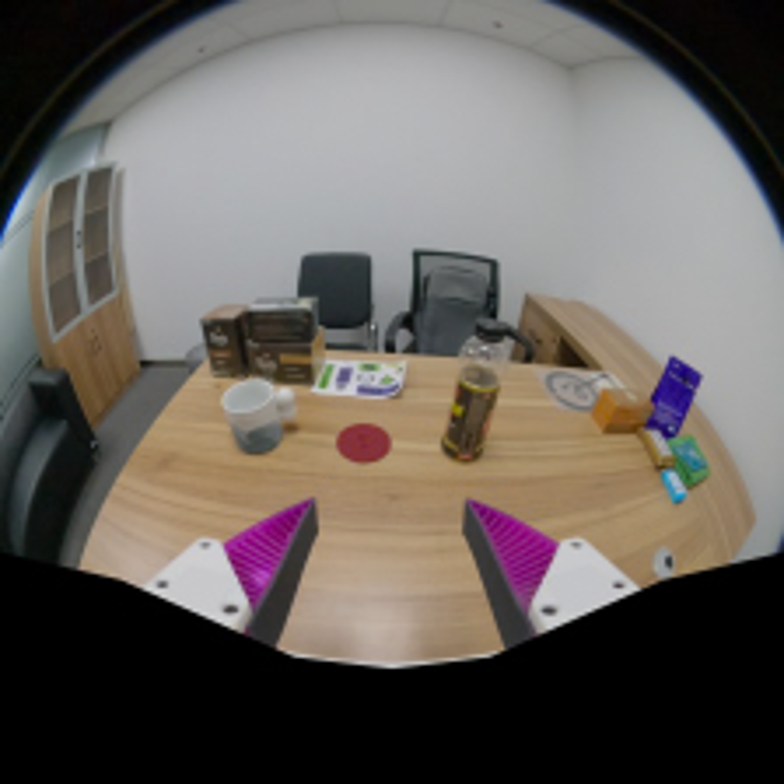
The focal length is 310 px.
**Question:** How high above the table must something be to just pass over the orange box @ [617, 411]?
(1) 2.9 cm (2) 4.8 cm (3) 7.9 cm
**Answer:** (3)

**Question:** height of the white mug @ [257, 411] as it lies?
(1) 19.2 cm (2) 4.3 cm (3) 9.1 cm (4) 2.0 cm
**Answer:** (3)

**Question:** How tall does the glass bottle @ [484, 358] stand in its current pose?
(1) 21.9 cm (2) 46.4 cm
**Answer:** (1)

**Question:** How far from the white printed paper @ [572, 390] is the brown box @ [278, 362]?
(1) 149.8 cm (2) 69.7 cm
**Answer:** (2)

